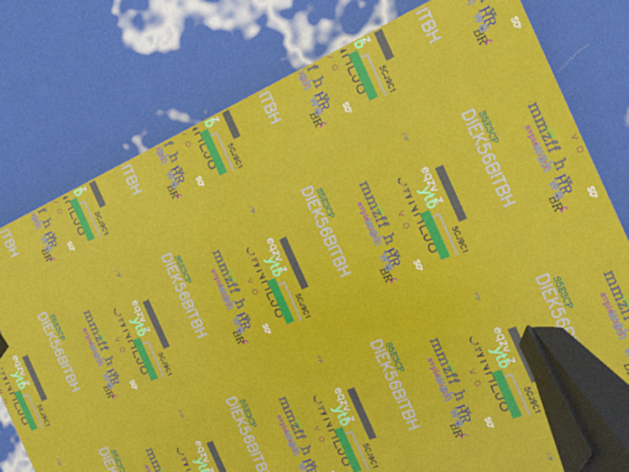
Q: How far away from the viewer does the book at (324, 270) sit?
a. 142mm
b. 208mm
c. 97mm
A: a
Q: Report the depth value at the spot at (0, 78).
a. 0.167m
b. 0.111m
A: a
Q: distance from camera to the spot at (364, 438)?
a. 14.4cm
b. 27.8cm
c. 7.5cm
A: a
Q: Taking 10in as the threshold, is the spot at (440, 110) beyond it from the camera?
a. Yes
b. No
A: b
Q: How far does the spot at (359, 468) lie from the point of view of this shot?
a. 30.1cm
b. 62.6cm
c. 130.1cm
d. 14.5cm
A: d
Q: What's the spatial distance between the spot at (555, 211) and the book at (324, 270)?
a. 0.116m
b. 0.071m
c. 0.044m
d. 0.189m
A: b
